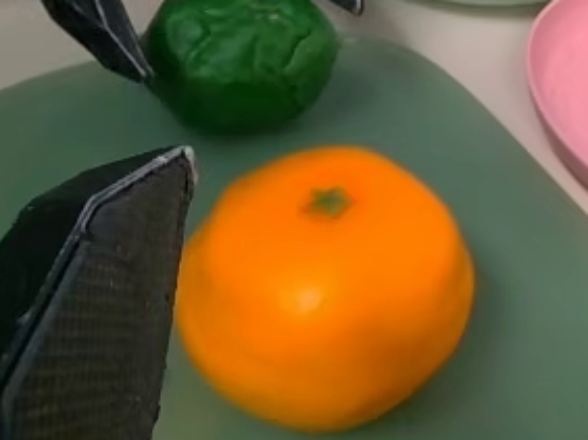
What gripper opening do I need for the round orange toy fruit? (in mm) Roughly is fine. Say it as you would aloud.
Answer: seventy millimetres
